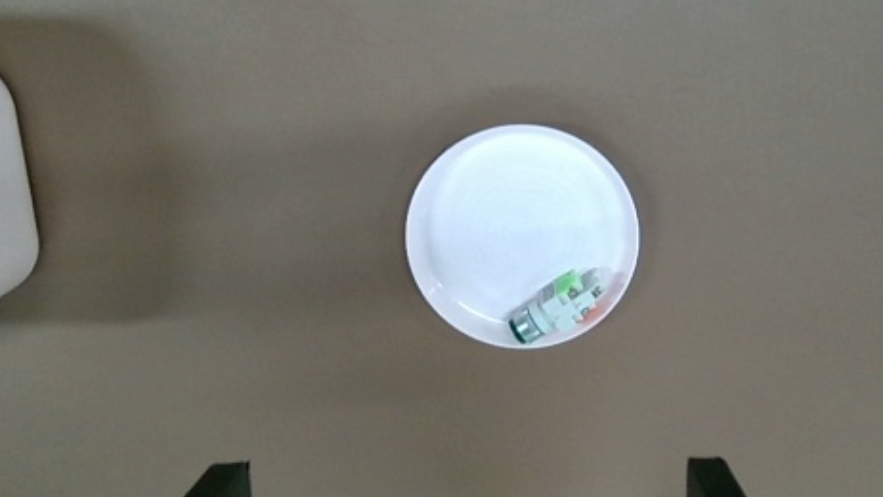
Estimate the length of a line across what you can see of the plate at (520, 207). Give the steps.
Real size: about 18.5 cm
Edge pixels: (406, 236), (639, 236)
Size in the image = 639 - 406 = 233 px
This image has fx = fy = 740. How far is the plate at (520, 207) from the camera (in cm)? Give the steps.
Distance from the camera = focal length * real size / size in the image = 740 * 18.5 / 233 = 58.8 cm
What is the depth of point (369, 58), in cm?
57.1
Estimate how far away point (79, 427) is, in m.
0.661
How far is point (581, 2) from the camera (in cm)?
55.5
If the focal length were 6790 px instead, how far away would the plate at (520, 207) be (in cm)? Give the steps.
Distance from the camera = focal length * real size / size in the image = 6790 * 18.5 / 233 = 539.1 cm
